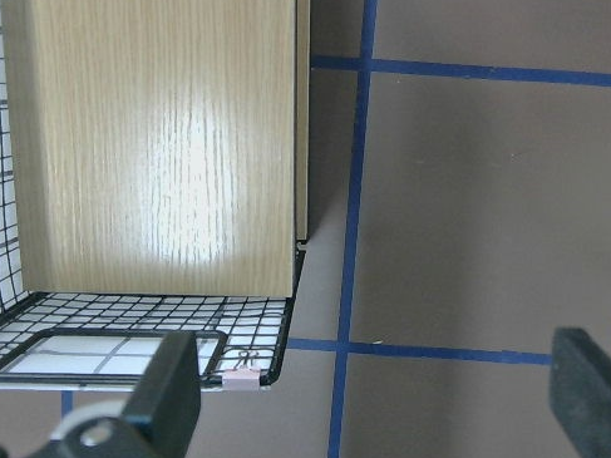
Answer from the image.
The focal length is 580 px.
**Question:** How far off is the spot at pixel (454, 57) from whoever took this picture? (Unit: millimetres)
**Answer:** The distance between the lens and the spot at pixel (454, 57) is 455 millimetres.

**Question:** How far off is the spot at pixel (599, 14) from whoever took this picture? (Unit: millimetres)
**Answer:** The distance between the lens and the spot at pixel (599, 14) is 445 millimetres.

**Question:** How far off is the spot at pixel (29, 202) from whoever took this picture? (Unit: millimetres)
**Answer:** The distance between the lens and the spot at pixel (29, 202) is 416 millimetres.

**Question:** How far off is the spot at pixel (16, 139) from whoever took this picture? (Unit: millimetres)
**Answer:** The distance between the lens and the spot at pixel (16, 139) is 409 millimetres.

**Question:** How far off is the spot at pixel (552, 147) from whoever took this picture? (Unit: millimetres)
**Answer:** The distance between the lens and the spot at pixel (552, 147) is 463 millimetres.

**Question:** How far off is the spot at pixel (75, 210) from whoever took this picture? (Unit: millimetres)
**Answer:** The distance between the lens and the spot at pixel (75, 210) is 411 millimetres.

